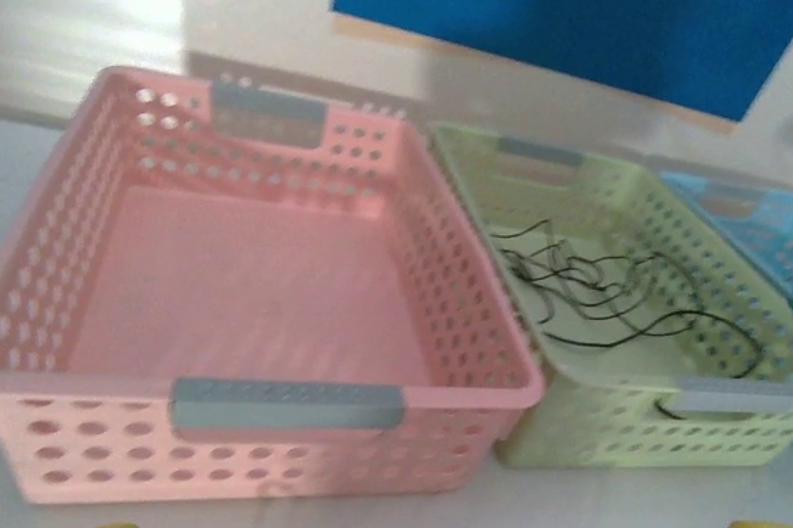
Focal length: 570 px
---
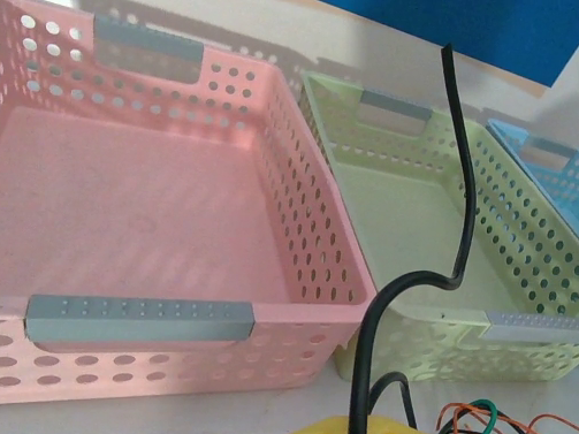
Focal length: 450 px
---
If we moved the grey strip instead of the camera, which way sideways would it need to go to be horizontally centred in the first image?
Right

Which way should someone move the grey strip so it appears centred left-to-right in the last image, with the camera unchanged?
Right

